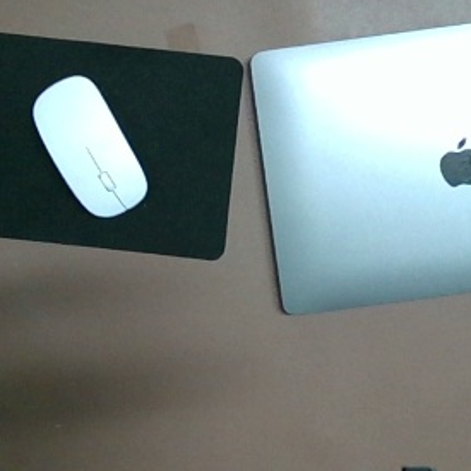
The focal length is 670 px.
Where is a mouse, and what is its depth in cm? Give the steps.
Pixel: (86, 144)
Endpoints: (54, 85), (124, 213)
Apparent span = √((124 − 54)² + (213 − 85)²) = 146 px
Physical span ≈ 11.1 cm
Depth = focal length × physical span ÷ apparent span = 670 × 11.1 ÷ 146 = 50.9 cm
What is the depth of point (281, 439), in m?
0.562
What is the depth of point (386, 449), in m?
0.563
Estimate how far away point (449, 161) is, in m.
0.525
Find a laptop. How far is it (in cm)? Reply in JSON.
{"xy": [456, 158], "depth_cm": 52.4}
